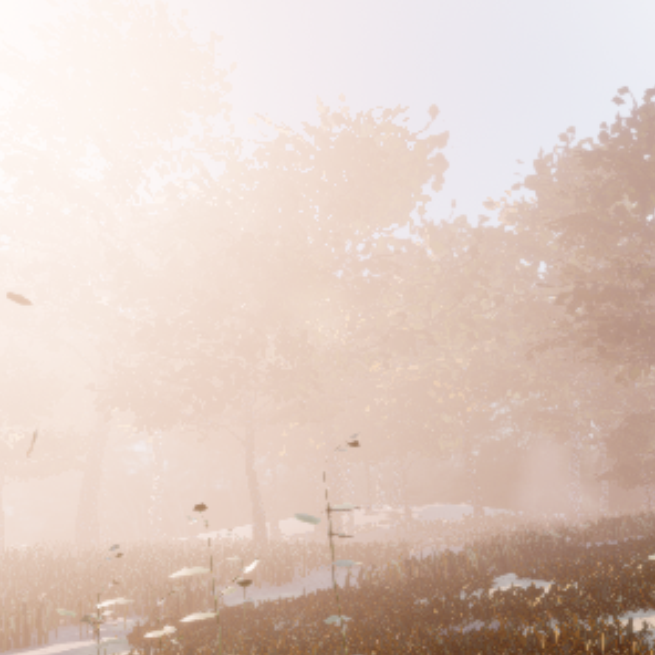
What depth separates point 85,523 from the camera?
174 ft

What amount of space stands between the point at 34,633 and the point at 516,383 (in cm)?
5392

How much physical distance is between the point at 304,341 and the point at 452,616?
107ft

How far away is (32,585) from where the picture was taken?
29263mm

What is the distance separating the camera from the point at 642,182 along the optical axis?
1721 inches

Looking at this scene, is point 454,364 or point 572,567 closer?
point 572,567

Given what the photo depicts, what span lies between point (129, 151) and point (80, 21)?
892 cm

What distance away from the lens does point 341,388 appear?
5635cm

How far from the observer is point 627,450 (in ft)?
161

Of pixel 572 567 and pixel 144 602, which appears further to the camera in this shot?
pixel 144 602

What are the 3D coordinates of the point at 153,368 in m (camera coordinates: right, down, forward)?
(-11.06, 2.97, 48.67)

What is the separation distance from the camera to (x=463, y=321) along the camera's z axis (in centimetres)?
5272

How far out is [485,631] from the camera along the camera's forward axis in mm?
9277

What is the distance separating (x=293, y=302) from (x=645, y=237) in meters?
24.5

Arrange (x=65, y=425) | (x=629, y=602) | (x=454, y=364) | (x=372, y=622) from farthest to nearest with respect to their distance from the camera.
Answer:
(x=65, y=425)
(x=454, y=364)
(x=372, y=622)
(x=629, y=602)

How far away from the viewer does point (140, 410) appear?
46.8 m

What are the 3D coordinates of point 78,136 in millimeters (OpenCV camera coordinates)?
(-17434, -13477, 55610)

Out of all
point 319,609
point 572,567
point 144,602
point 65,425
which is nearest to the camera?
point 319,609

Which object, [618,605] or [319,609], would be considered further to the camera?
[319,609]

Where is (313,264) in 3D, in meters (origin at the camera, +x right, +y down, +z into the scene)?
(-0.63, -4.19, 50.91)

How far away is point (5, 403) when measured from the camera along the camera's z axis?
49.1m

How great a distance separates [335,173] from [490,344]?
20320mm

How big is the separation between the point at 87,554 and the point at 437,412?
47197 mm
